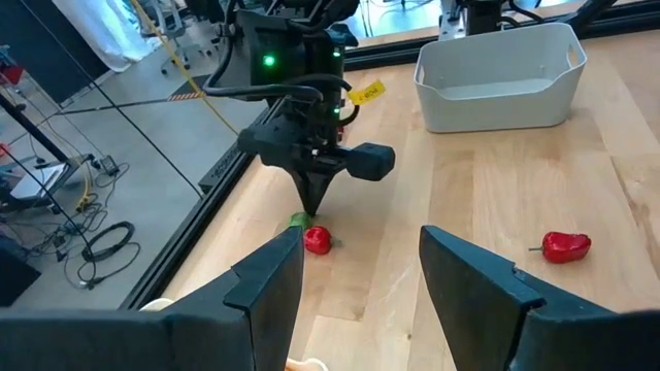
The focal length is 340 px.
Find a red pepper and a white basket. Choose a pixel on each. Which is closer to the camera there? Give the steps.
Red pepper: at (564, 247), depth ≈ 28.5 cm
White basket: at (498, 77), depth ≈ 51.5 cm
Depths: 28.5 < 51.5
Closer to the camera: red pepper
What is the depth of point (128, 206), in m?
2.256
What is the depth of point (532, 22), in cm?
59.9
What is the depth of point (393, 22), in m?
3.133
